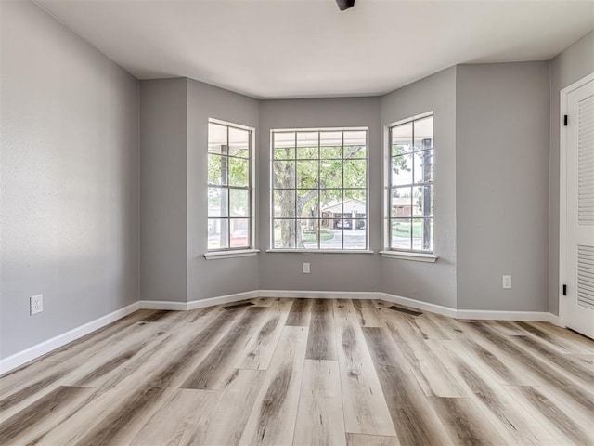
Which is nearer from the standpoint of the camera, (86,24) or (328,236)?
(86,24)

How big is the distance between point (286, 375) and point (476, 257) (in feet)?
7.55

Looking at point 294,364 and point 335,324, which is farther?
point 335,324

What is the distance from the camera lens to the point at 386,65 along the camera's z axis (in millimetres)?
3182

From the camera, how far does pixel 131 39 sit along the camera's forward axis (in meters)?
2.76

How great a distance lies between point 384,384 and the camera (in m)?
1.94

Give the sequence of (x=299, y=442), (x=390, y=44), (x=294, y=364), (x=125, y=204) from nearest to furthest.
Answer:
(x=299, y=442) → (x=294, y=364) → (x=390, y=44) → (x=125, y=204)

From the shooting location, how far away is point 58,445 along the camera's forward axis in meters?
1.40

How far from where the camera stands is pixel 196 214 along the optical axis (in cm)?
360

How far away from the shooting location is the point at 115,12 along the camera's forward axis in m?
2.39

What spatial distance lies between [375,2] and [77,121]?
8.31ft

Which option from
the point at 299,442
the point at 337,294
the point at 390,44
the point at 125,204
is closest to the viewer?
the point at 299,442

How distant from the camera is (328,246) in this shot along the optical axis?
413cm

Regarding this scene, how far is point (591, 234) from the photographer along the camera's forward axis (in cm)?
266

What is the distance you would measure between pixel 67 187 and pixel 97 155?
19.5 inches

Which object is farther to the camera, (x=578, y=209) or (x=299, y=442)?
(x=578, y=209)

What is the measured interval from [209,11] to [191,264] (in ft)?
7.84

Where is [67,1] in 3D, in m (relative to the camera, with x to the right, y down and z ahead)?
(-1.62, -1.56, 2.26)

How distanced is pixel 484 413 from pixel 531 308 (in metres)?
2.06

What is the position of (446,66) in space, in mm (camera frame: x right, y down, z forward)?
(1512, -1578, 3238)

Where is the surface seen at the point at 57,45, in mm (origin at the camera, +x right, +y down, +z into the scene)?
(-1857, -1376, 2484)

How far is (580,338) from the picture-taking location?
2674mm

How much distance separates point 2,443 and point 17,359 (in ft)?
3.09
